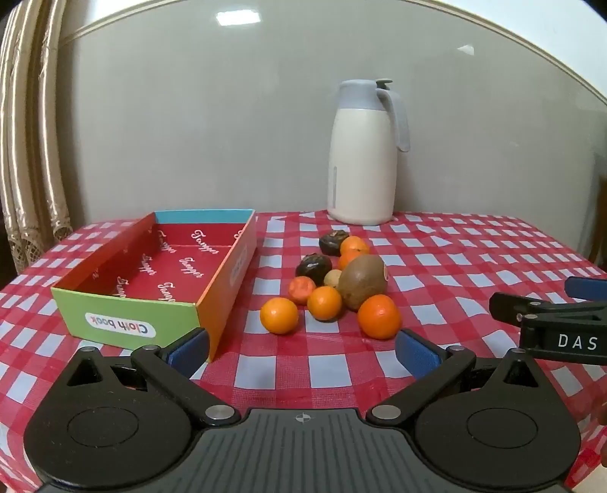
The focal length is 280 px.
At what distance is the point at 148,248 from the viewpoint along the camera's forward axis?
1.220ft

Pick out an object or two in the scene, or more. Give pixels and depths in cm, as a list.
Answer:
- brown kiwi (361, 281): 25.2 cm
- white thermos jug (362, 159): 45.1 cm
- empty coloured cardboard box (159, 262): 35.9 cm

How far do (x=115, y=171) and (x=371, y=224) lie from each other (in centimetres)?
60.3

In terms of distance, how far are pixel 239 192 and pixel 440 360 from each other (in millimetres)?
577

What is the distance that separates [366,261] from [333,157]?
28.5 cm

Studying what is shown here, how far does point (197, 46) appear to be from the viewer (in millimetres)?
451

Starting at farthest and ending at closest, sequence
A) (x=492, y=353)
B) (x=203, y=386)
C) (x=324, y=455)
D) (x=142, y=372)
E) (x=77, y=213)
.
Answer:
(x=77, y=213)
(x=492, y=353)
(x=203, y=386)
(x=142, y=372)
(x=324, y=455)

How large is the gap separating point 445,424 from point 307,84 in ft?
2.02

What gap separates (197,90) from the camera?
1.631ft

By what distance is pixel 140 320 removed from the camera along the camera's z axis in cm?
18.8

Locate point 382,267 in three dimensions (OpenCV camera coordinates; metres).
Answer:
(0.075, 0.005, 0.263)

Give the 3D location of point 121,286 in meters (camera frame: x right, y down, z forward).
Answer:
(-0.225, 0.030, 0.298)

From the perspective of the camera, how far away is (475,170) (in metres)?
0.60

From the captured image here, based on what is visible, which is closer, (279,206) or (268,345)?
(268,345)

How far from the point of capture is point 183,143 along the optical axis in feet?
1.79

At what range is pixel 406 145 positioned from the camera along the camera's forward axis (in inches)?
15.97

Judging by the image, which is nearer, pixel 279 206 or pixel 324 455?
pixel 324 455

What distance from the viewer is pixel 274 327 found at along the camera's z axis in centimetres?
23.3
